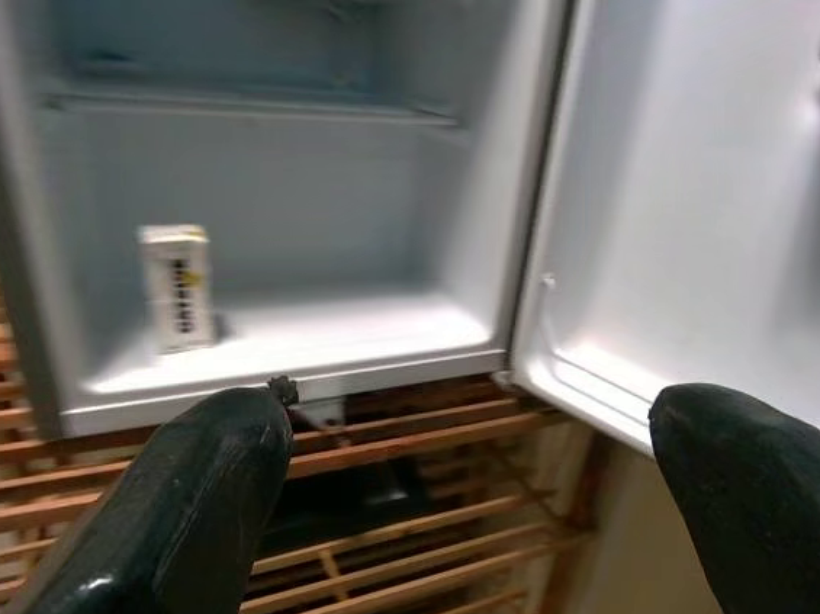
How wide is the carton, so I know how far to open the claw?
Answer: 45 mm
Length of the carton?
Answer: 99 mm
